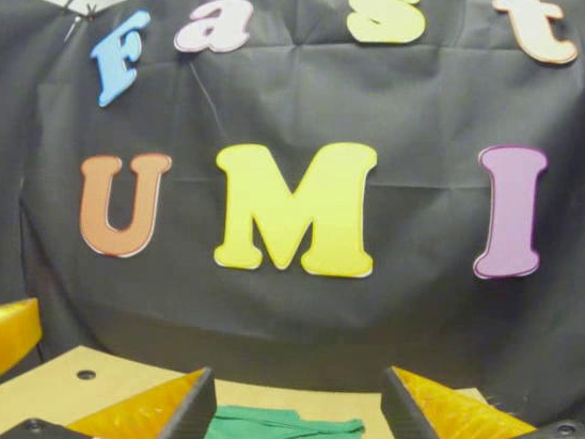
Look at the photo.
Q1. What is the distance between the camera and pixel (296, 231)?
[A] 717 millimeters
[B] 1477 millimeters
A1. [A] 717 millimeters

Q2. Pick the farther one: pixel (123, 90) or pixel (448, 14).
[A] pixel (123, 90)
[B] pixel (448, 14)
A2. [A] pixel (123, 90)

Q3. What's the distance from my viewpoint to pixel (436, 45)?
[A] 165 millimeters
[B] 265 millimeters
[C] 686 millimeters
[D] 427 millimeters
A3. [C] 686 millimeters

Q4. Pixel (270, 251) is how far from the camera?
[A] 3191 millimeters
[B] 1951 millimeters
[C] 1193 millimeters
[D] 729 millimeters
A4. [D] 729 millimeters

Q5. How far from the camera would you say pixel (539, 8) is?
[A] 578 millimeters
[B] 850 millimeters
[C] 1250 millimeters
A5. [A] 578 millimeters

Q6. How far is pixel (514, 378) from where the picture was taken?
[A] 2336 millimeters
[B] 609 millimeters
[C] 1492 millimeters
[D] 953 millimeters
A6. [B] 609 millimeters

